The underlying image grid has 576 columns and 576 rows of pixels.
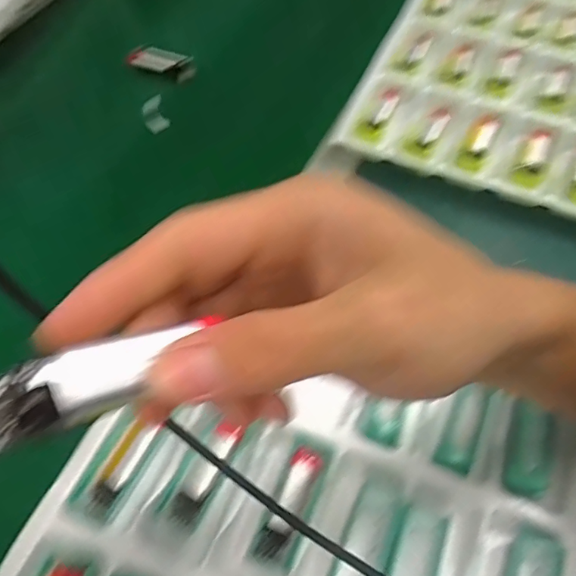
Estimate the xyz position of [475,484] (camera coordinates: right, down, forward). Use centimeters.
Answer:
(12.0, 12.5, 31.7)

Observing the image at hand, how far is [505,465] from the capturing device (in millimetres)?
319

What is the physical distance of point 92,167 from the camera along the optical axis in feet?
2.179

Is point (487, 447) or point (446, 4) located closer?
point (487, 447)

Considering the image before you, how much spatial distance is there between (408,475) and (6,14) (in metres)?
0.619

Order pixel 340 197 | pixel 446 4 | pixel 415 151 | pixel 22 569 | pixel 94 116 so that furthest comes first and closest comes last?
pixel 94 116, pixel 446 4, pixel 415 151, pixel 22 569, pixel 340 197

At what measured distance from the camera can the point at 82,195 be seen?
67.0 centimetres

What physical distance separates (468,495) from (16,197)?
2.001ft

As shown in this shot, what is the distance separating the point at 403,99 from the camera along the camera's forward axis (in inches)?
20.52

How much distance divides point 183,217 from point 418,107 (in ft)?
1.402

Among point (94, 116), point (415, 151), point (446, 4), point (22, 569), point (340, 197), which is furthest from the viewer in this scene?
point (94, 116)

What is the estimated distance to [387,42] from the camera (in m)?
0.566

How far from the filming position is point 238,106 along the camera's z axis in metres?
0.580

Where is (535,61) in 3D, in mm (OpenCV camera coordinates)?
(257, -234, 539)

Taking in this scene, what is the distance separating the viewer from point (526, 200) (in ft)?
1.466

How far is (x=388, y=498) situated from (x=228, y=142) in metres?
0.429

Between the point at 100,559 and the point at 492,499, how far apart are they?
240 mm

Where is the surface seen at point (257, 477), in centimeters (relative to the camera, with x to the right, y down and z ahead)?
(-1.9, 11.8, 32.1)

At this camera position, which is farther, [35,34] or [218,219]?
[35,34]

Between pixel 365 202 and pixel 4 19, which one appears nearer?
pixel 365 202

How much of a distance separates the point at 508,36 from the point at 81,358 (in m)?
0.599

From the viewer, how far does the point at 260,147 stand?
58.9cm

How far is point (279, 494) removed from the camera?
319 mm
